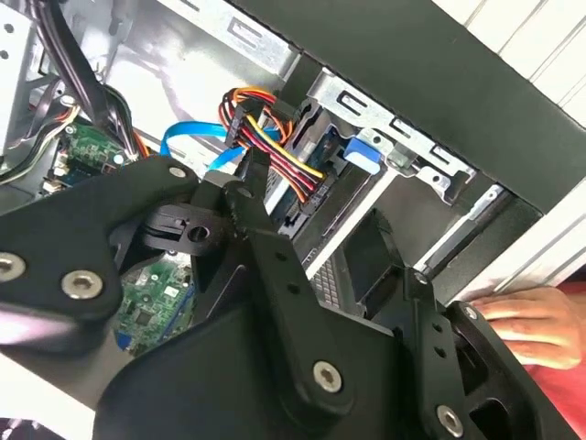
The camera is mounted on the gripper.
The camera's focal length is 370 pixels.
Is the spot at pixel (16, 281) less than 4.1 cm from the camera? Return a boolean.
=> False
Looking at this photo, what's the depth of the spot at pixel (210, 287) in cm? Digits only.
=> 10.1
Can you tell how far the spot at pixel (344, 388) is from the camera in cm? Digits only.
=> 6.1
Distance between the spot at pixel (16, 281) and the spot at pixel (475, 389) please
Use cm. Digits only.
=> 10.5
does the spot at pixel (81, 17) exceed 10 cm in distance from the camera
Return a boolean.
=> True
From this vantage point, how far off is the spot at pixel (493, 91) in cm? Digits only.
=> 13.5
